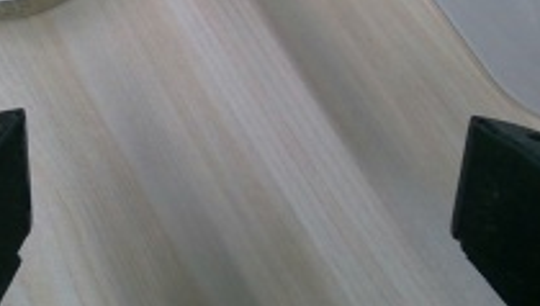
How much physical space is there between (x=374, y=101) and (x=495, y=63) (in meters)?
0.038

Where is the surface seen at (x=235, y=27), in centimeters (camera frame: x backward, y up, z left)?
(-16.3, 3.7, 1.0)

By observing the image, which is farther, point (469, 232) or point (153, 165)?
point (153, 165)

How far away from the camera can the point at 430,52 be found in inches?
6.66

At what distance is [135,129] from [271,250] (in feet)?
0.162

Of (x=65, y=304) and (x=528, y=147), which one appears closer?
(x=528, y=147)

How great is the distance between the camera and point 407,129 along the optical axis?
16.4 centimetres

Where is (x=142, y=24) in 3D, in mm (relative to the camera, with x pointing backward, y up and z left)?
(-159, 38, 38)

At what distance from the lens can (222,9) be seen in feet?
0.536

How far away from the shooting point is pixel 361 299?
15.4cm

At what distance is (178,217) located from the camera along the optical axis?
0.495 feet

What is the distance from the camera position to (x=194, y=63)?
15.9 centimetres

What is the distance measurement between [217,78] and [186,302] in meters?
0.062

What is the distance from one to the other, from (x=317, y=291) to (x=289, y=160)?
0.035 m

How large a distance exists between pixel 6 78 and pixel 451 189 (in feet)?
0.421

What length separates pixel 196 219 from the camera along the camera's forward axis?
0.497 ft

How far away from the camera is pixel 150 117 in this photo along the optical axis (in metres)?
0.155

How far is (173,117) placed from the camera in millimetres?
156

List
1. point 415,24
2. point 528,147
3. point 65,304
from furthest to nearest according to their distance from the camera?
1. point 415,24
2. point 65,304
3. point 528,147

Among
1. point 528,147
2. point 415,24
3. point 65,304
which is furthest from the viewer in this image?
point 415,24

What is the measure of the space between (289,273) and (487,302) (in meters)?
0.052

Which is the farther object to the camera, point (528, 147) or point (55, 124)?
point (55, 124)

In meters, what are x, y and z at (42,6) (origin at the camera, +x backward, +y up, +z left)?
(-0.152, 0.042, 0.066)
